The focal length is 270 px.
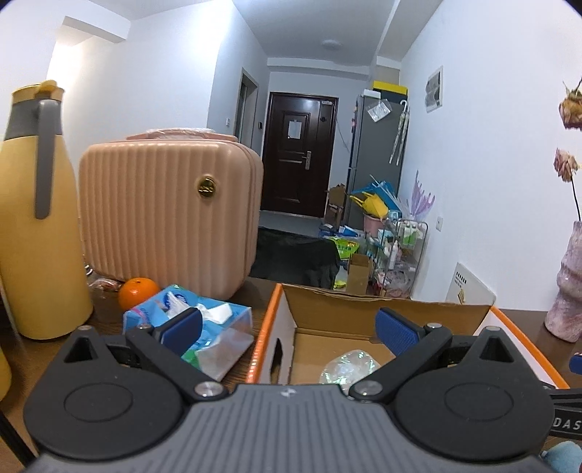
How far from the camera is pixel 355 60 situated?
343.6cm

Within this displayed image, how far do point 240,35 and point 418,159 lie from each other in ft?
8.120

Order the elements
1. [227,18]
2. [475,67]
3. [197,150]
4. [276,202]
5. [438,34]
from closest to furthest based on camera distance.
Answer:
[197,150], [475,67], [438,34], [227,18], [276,202]

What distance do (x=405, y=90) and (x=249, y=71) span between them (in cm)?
204.6

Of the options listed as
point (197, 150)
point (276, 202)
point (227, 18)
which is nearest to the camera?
point (197, 150)

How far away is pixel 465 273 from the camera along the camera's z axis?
1173mm

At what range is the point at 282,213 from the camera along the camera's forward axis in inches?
188.14

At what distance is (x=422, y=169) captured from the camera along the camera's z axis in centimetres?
203.5

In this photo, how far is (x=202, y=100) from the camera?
2271mm

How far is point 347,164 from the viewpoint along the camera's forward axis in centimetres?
439.5

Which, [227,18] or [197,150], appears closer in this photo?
[197,150]

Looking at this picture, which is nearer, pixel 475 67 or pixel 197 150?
pixel 197 150

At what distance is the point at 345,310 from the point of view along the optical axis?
34.1 centimetres

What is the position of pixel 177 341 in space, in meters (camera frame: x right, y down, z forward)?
(-0.050, 0.044, 0.109)

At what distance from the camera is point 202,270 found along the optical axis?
1.184ft

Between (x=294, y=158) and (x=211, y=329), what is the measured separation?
4.503m

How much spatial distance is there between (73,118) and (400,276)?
4.155m

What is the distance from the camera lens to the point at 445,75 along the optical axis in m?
1.495

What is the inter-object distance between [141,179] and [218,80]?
2.583 meters

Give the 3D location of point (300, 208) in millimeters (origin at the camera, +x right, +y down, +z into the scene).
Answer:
(191, -594, 4726)

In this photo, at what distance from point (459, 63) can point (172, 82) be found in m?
2.560

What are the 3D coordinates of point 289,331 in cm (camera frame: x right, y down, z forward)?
(0.0, 10.7, 31.7)

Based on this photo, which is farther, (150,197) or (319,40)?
(319,40)
